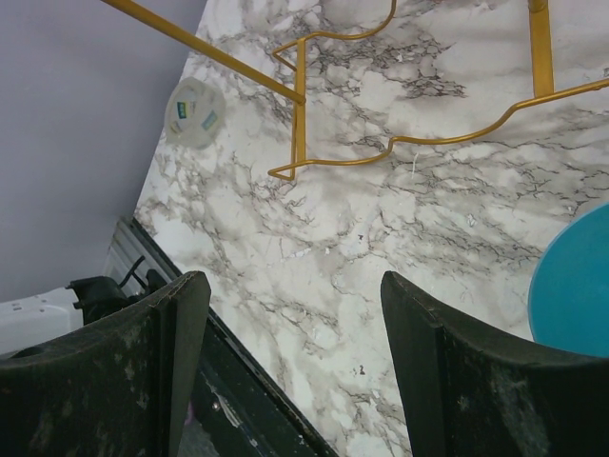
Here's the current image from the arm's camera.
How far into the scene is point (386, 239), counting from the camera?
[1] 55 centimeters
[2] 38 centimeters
[2] 38 centimeters
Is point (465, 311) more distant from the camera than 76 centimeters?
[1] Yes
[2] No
[2] No
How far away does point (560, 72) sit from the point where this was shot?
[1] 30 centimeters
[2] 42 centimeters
[1] 30 centimeters
